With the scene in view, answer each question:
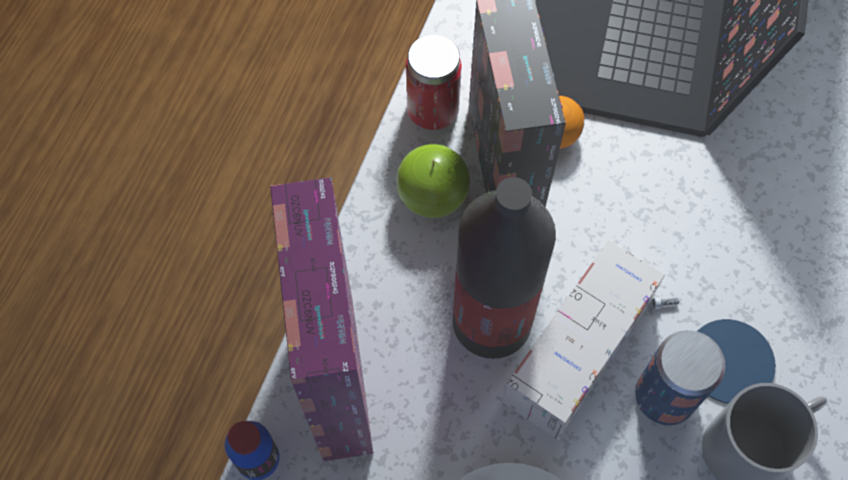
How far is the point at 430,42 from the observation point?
1173 mm

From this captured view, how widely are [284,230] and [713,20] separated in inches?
27.30

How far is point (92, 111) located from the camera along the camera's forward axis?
210.9cm

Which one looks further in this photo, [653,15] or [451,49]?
[653,15]

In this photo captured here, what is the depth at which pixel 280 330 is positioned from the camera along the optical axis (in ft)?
6.293

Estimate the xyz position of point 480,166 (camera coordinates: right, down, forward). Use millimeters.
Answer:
(67, -87, 1237)

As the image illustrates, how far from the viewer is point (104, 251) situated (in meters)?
1.983

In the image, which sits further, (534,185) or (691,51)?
(691,51)

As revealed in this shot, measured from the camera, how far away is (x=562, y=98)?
121.5cm

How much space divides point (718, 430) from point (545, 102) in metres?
0.366

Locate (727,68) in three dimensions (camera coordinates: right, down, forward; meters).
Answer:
(0.354, -0.200, 1.225)

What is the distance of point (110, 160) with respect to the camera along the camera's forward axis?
206.3 centimetres

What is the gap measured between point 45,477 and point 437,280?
3.237 feet

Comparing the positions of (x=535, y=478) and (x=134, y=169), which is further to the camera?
(x=134, y=169)

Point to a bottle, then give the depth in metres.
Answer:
(501,269), 0.923 metres

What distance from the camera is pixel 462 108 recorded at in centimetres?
127.0

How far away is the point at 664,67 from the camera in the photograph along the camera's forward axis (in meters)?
1.279

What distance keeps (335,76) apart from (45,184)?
607mm
